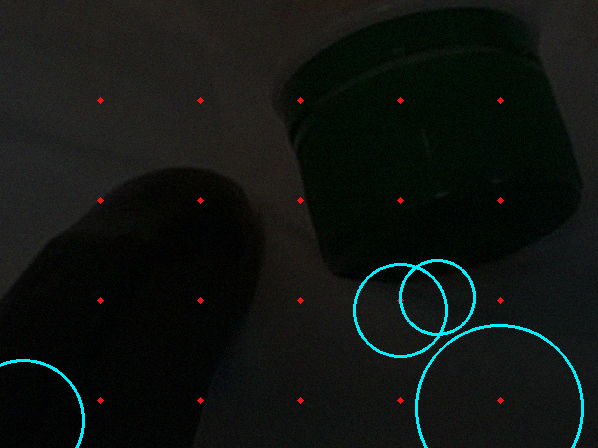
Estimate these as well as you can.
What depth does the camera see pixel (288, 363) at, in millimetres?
Its depth is about 103 millimetres.
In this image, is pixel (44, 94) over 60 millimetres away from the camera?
yes
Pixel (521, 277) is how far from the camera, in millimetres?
Pixel (521, 277) sits about 97 millimetres away.
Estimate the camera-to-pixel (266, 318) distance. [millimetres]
About 105 millimetres from the camera.
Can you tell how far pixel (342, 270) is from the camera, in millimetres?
Its depth is about 95 millimetres.
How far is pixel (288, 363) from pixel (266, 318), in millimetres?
It comes to 6 millimetres.
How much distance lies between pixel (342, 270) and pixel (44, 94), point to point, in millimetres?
It's about 50 millimetres.
